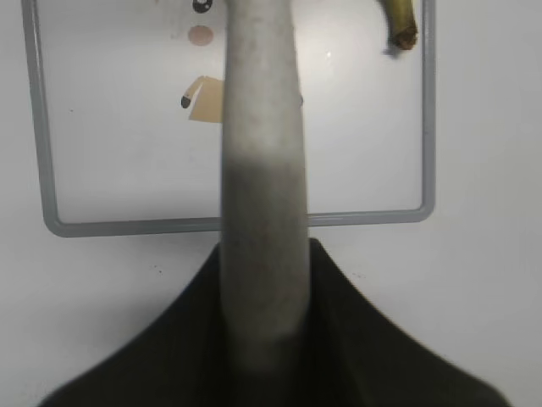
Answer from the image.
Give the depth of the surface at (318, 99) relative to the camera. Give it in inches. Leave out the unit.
9.3
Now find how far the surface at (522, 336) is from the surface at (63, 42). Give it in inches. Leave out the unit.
12.7
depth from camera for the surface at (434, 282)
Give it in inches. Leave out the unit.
10.2
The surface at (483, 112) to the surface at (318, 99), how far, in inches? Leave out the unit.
3.9
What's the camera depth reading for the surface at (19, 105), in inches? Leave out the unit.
9.1
